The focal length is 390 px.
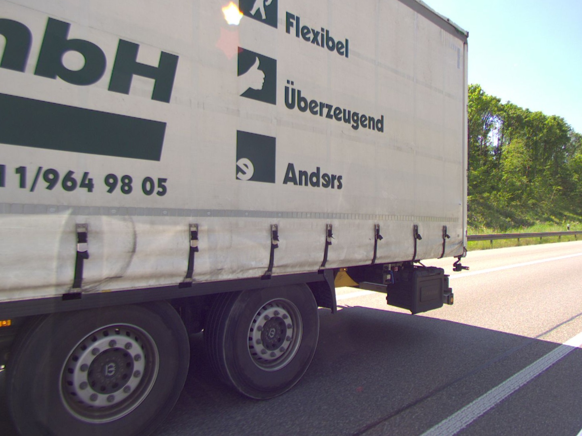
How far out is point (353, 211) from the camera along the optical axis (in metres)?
3.81

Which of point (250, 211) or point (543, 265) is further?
point (543, 265)

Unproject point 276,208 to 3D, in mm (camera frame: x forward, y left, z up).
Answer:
(3110, 113, 70)

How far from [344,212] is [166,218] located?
1581 millimetres

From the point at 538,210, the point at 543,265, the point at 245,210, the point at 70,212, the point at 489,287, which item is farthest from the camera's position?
the point at 538,210

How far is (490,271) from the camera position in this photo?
11.2 meters

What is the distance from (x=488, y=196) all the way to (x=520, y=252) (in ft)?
183

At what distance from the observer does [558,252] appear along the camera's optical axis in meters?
17.6

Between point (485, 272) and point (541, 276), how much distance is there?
4.36 feet

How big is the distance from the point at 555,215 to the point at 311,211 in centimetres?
8878

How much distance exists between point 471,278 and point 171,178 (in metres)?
9.24

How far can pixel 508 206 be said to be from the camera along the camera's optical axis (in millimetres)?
64670

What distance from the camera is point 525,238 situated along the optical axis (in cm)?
2656

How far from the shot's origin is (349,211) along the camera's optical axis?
145 inches

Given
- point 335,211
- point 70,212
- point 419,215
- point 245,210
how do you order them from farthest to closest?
point 419,215 > point 335,211 > point 245,210 > point 70,212

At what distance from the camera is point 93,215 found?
2.43 meters

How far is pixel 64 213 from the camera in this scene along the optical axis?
7.35 feet

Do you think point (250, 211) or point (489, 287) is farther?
point (489, 287)

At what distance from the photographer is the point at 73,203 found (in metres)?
2.18

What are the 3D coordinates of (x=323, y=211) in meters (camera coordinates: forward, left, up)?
(3.39, -0.28, 0.05)

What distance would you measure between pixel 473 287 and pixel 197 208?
303 inches

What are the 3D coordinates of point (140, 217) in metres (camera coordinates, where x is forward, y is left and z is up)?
(2.67, 1.02, 0.00)

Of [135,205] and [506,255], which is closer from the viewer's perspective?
[135,205]
